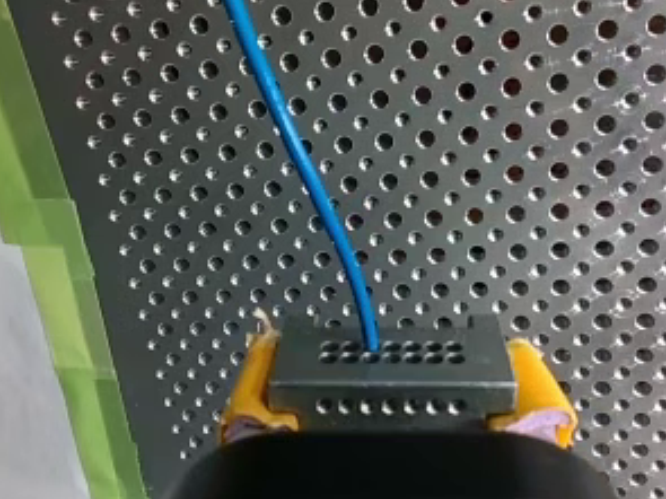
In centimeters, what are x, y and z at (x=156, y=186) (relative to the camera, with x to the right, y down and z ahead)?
(-9.1, -3.3, 36.1)

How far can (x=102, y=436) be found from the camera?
1.455 ft

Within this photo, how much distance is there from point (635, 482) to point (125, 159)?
328 mm

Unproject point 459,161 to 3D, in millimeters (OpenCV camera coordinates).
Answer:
(60, -42, 319)

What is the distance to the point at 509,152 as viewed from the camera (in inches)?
12.27

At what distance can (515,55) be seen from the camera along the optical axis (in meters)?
0.29

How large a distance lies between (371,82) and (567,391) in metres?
0.19

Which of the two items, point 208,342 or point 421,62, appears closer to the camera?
point 421,62

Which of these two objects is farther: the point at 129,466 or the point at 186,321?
the point at 129,466

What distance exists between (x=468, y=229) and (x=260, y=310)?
0.407 feet

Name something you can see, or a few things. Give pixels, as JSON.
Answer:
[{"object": "dark perforated connector block", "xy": [398, 369]}]

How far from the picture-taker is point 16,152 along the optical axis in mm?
372

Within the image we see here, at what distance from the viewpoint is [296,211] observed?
350 mm

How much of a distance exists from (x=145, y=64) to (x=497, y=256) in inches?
7.65

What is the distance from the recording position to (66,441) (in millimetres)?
454

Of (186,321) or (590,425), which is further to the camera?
(186,321)

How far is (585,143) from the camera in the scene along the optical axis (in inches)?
11.98

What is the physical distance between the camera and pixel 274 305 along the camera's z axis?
14.75 inches
